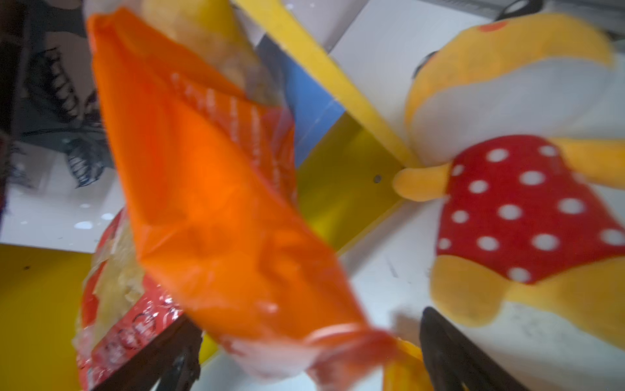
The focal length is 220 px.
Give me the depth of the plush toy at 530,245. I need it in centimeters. 11 centimetres
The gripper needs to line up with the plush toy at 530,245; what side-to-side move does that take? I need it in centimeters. right: 11 centimetres
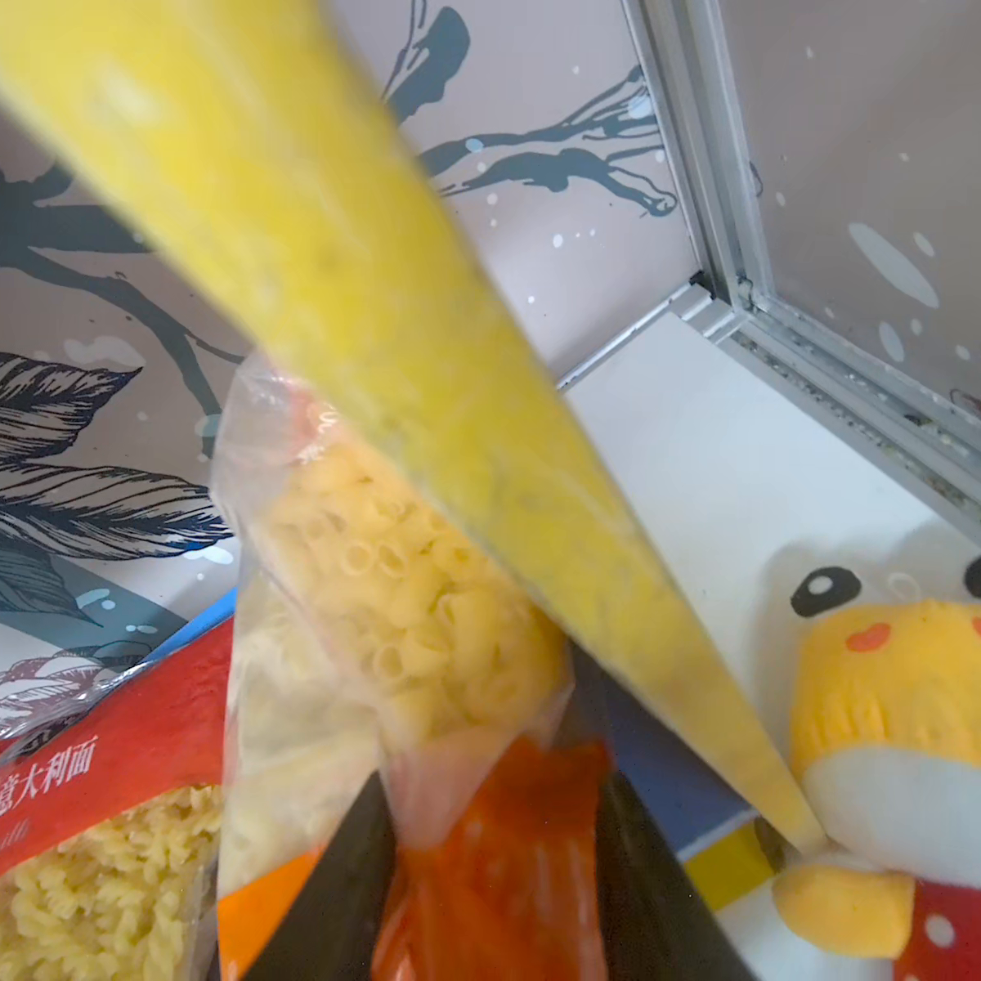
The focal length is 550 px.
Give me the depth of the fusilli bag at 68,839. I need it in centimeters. 18 centimetres
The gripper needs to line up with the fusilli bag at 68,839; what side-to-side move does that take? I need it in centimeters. left: 14 centimetres
